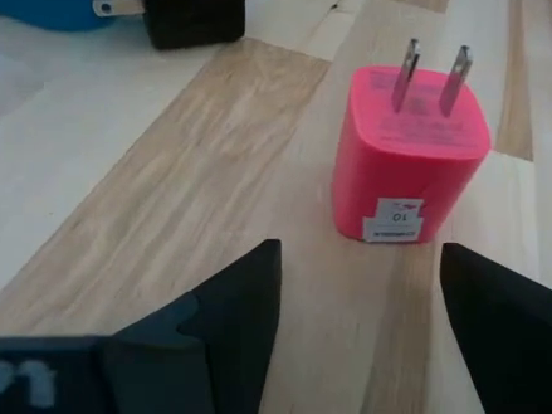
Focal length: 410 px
How distant is the pink plug from the gripper fingertips, in centimetres? Leave out the unit. 3.5
